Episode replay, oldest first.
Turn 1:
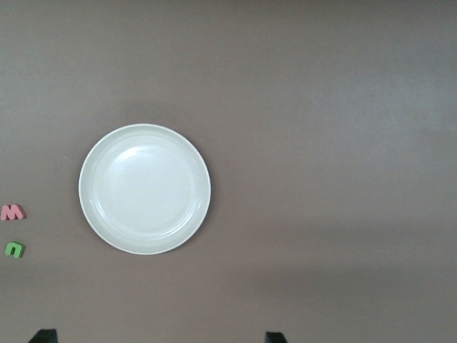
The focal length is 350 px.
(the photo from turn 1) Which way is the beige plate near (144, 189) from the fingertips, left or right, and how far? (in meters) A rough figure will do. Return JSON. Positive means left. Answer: {"left_m": 0.05}
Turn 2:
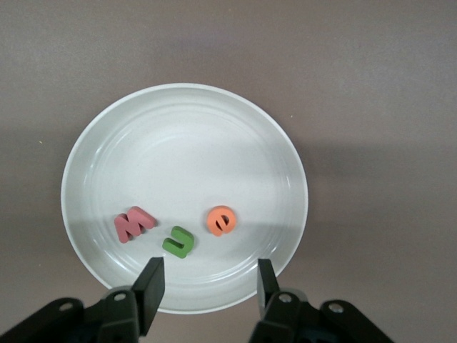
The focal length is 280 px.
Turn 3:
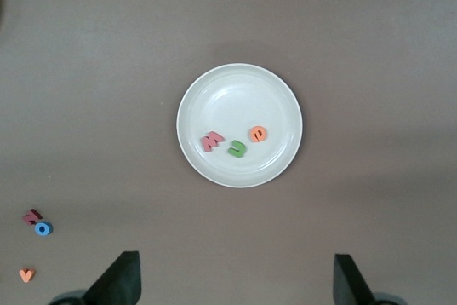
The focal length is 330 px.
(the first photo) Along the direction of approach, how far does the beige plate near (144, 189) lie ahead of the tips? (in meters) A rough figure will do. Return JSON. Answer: {"answer_m": 0.40}
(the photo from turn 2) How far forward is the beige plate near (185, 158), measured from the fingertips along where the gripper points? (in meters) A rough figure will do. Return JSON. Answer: {"answer_m": 0.08}
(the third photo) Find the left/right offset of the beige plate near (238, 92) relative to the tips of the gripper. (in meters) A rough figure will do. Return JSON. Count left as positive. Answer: {"left_m": 0.02}
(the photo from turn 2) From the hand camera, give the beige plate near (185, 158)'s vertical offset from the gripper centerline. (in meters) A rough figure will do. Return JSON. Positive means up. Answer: {"up_m": 0.06}
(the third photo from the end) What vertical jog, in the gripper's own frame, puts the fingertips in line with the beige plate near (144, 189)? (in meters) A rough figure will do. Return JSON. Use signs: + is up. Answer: {"up_m": 0.05}
